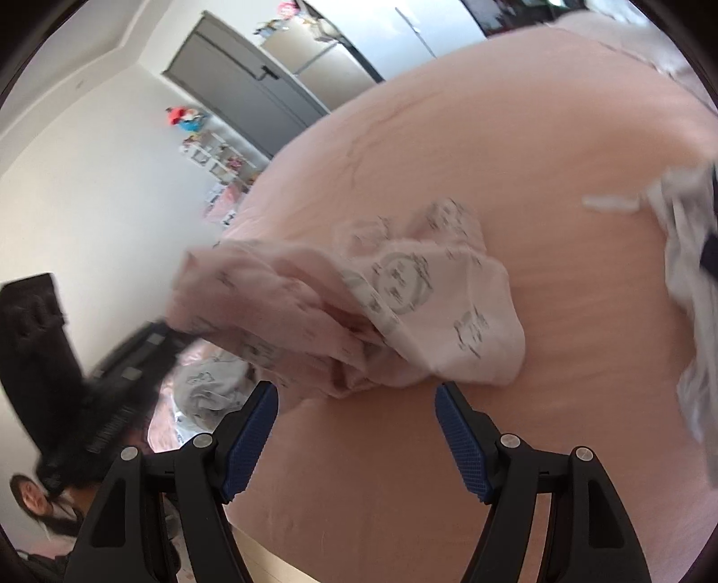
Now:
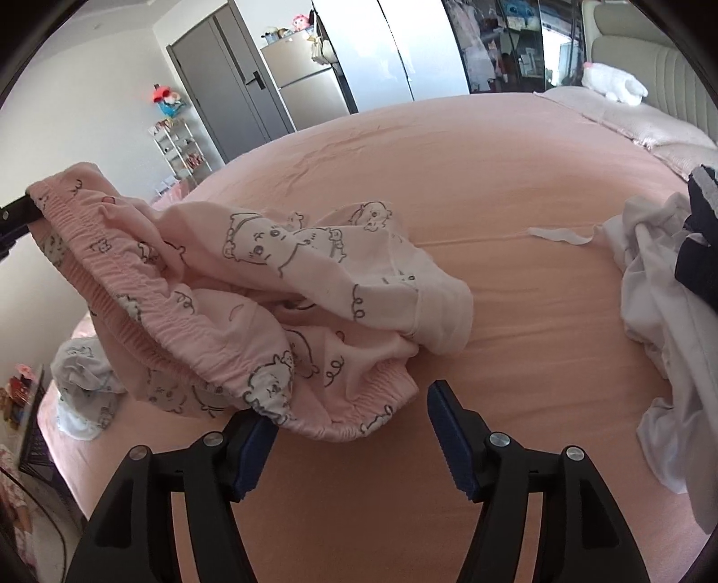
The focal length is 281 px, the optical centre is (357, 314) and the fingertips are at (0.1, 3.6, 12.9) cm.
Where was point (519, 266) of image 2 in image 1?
[579, 239]
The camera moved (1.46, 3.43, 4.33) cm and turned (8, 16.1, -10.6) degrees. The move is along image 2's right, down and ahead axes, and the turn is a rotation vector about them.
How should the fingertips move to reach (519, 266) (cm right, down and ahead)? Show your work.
Same point in image 1: (579, 239)
Lens distortion: noticeable, but triangulation still works here
With the camera's turn undone = (579, 239) rotated by (-8, -16.1, 10.6) degrees = (474, 316)
Shift in y = 316 - 266 = 50 px
Pixels from centre = 316 - 314 = 2 px
Depth = (focal length × move down - pixels from centre × move ahead) / shift = (281 × 3.43 - 2 × 4.33) / 50 = (963.83 - 8.66) / 50 = 955.17 / 50 = 19.1 cm
Right of the camera ≈ 12.7 cm
Down from the camera ≈ -3.8 cm
From the fingertips = (right, down, depth) - fingertips = (12.7, -3.8, 19.1) - (0.1, 3.6, 12.9) = (12.6, -7.4, 6.2) cm
Is that point where the fingertips would close? no
